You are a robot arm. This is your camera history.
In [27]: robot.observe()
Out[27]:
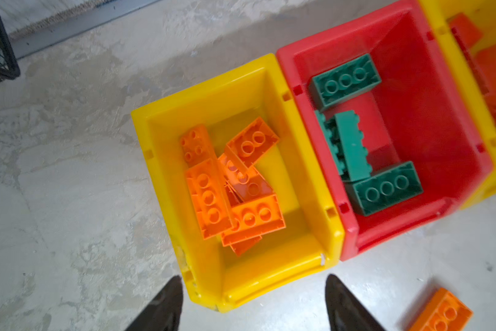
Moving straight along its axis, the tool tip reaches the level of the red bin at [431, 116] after 4.3 inches.
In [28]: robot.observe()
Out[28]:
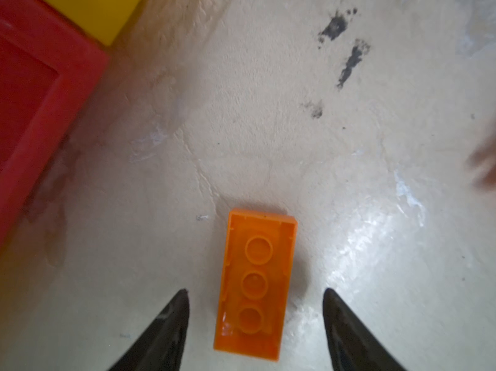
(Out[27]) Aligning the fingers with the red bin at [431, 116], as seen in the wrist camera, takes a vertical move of 1.8 inches up.
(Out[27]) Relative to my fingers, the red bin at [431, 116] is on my right.
